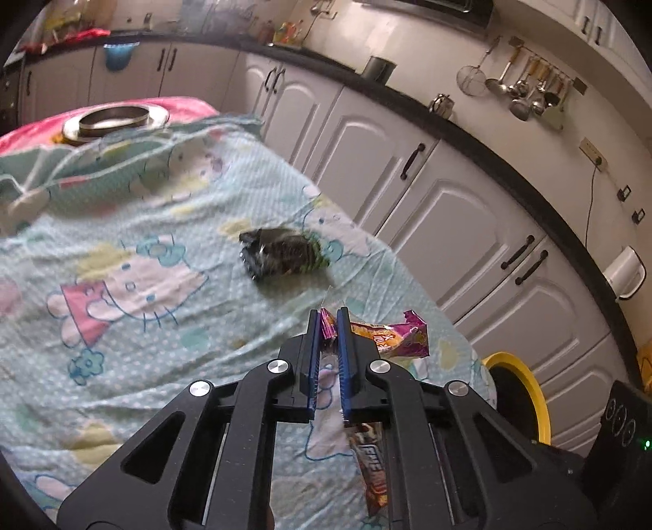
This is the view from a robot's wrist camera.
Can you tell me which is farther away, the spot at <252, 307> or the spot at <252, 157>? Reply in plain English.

The spot at <252, 157> lies farther out.

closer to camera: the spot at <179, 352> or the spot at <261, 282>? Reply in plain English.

Pretty sure it's the spot at <179, 352>.

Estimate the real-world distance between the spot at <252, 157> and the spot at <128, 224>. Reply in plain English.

Estimated: 194 millimeters.

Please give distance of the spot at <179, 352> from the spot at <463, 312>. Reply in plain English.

It comes to 759 millimeters.

